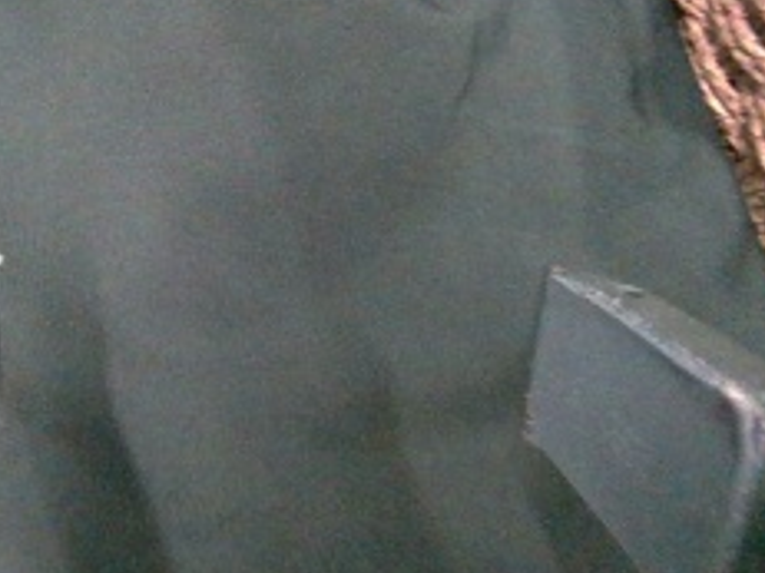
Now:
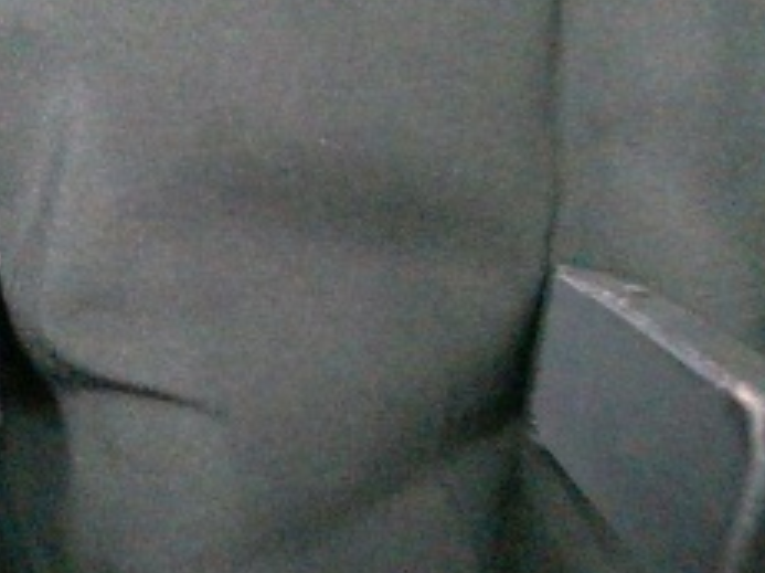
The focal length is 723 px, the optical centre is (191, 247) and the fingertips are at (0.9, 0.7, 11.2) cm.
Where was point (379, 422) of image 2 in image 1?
[348, 390]
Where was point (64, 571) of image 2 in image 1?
[140, 511]
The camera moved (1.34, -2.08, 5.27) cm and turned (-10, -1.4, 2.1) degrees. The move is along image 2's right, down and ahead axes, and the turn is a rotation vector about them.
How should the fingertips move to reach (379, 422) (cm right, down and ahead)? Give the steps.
Same point in image 1: (348, 390)
Lens distortion: small
With the camera's turn undone = (348, 390) rotated by (10, 1.4, -2.1) degrees = (366, 256)
Parallax in y = 256 - 422 = -166 px
Pixels from centre = 256 - 247 = 9 px
Depth = (focal length * move down - pixels from centre * move ahead) / parallax = (723 * (-2.08) - 9 * 5.27) / (-166) = (-1503.84 - 47.43) / (-166) = -1551.27 / (-166) = 9.3 cm
Right of the camera = (x - centre x) * depth / focal length = (379 - 191) * 9.3 / 723 = 2.4 cm
Down from the camera = (y - centre y) * depth / focal length = (422 - 247) * 9.3 / 723 = 2.3 cm
From the fingertips = (right, down, depth) - fingertips = (2.4, 2.3, 9.3) - (0.9, 0.7, 11.2) = (1.5, 1.6, -1.9) cm
Is that point where the fingertips would close? yes
